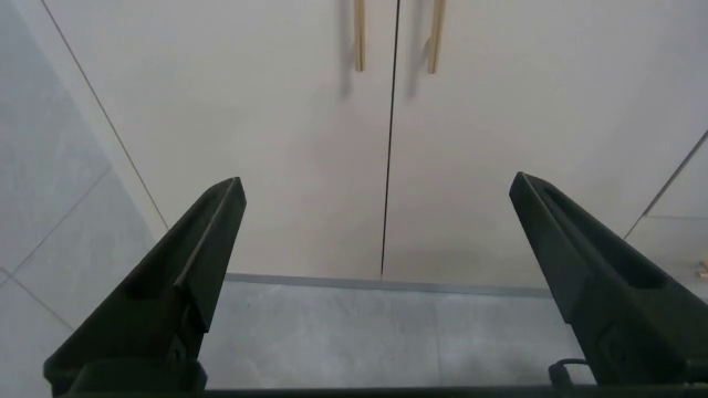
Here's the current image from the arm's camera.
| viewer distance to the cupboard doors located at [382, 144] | 49cm |
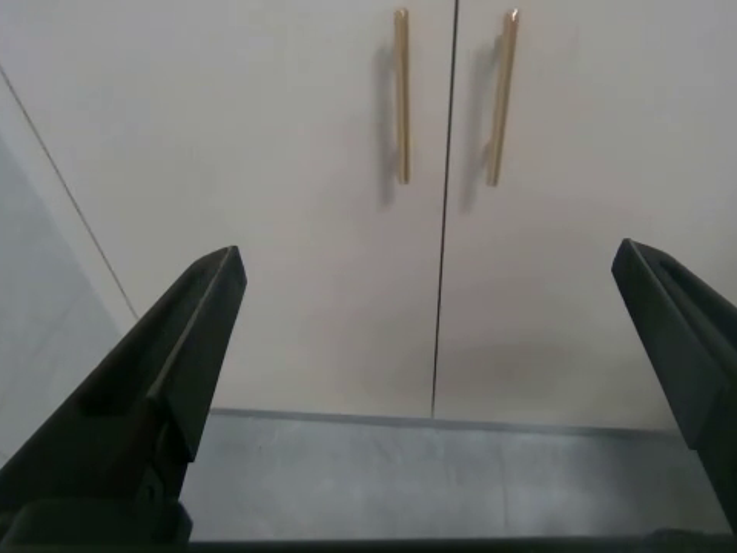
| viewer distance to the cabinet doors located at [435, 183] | 47cm |
